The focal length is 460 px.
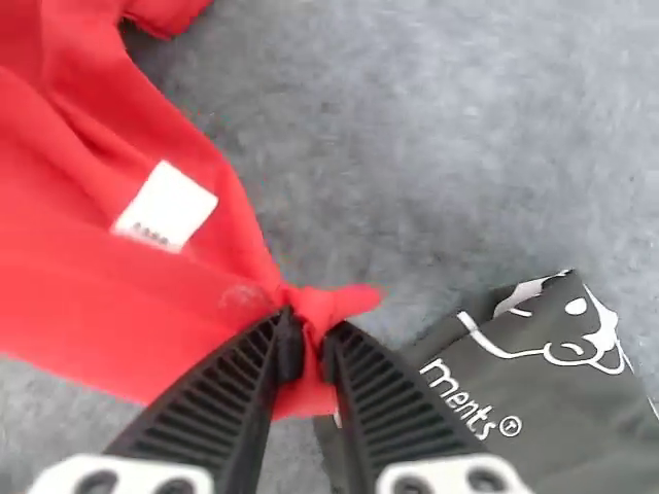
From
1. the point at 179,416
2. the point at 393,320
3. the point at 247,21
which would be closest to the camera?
the point at 179,416

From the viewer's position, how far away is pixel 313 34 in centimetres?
25.7

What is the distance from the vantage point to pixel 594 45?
0.956ft

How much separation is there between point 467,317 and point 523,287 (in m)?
0.03

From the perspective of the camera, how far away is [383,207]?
0.28 m

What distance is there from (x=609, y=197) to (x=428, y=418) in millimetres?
278

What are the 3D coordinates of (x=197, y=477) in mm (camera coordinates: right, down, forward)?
(-22, 35, 71)

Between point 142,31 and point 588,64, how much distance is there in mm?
263

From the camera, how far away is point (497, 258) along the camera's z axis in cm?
29.8

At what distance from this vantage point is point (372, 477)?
78 millimetres

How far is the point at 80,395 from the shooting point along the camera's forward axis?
0.858ft

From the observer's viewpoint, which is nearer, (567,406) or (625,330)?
(567,406)

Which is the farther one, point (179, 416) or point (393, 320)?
point (393, 320)

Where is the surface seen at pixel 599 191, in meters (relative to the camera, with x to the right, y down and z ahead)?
(0.170, -0.036, 0.306)

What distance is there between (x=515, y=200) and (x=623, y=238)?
0.280ft

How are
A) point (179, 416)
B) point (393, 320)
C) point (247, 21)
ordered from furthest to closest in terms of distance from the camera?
point (393, 320) > point (247, 21) > point (179, 416)

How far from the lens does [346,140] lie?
0.882 ft

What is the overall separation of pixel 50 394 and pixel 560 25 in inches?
14.50

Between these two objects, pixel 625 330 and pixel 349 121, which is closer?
pixel 349 121

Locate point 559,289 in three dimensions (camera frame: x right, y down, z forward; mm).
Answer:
(111, 21, 235)

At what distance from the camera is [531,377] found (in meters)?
0.26

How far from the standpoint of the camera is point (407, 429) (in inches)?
3.49

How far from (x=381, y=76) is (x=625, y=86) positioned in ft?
0.54
